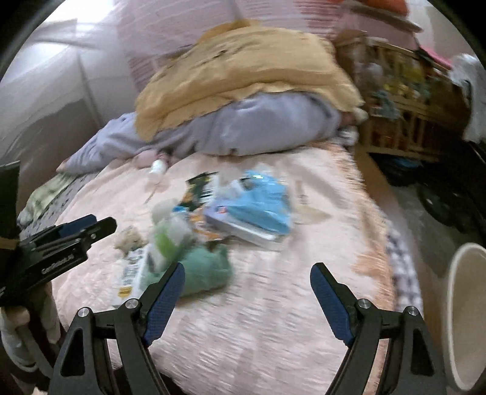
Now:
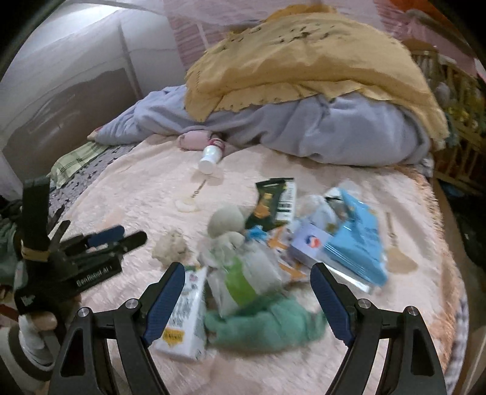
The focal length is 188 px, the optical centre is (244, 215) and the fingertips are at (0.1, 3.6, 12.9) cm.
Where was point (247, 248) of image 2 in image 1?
[169, 218]
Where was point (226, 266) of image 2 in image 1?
[157, 235]
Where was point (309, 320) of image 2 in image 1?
[215, 260]
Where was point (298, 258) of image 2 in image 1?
[212, 223]
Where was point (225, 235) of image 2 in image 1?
[162, 220]
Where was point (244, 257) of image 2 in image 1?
[167, 225]
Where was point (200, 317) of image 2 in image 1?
[143, 276]
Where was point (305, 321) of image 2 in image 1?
[212, 261]
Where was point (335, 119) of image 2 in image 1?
[241, 117]
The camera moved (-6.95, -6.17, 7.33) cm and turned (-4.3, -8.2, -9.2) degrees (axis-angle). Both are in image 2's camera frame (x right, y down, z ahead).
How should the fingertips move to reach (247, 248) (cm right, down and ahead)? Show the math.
In image 1: (169, 218)
Lens distortion: small
Without the rotation = (169, 218) rotated by (4.3, 8.2, 9.2) degrees = (200, 195)
Shift in y = 195 - 248 = -53 px
Pixels from centre = 195 - 215 = -20 px
Depth = (focal length × move down - pixels from centre × move ahead) / shift = (188 × (-6.17) - (-20) × 7.33) / (-53) = (-1159.96 - (-146.6)) / (-53) = -1013.36 / (-53) = 19.1 cm
Right of the camera = (x - centre x) × depth / focal length = (247 - 244) × 19.1 / 188 = 0.3 cm
Down from the camera = (y - centre y) × depth / focal length = (248 - 215) × 19.1 / 188 = 3.4 cm
From the fingertips = (right, down, depth) - fingertips = (0.3, 3.4, 19.1) - (0.1, 3.6, 12.9) = (0.2, -0.2, 6.2) cm
Between the fingers? no
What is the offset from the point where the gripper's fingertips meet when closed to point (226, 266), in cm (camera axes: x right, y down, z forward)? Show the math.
In image 1: (157, 235)
Lens distortion: small
Without the rotation = (157, 235) rotated by (4.3, 8.2, 9.2) degrees = (187, 209)
Shift in y = 209 - 266 = -57 px
Pixels from centre = 209 - 215 = -6 px
Depth = (focal length × move down - pixels from centre × move ahead) / shift = (188 × (-6.17) - (-6) × 7.33) / (-57) = (-1159.96 - (-43.98)) / (-57) = -1115.98 / (-57) = 19.6 cm
Right of the camera = (x - centre x) × depth / focal length = (226 - 244) × 19.6 / 188 = -1.9 cm
Down from the camera = (y - centre y) × depth / focal length = (266 - 215) × 19.6 / 188 = 5.3 cm
From the fingertips = (right, down, depth) - fingertips = (-1.9, 5.3, 19.6) - (0.1, 3.6, 12.9) = (-2.0, 1.7, 6.7) cm
Between the fingers? no
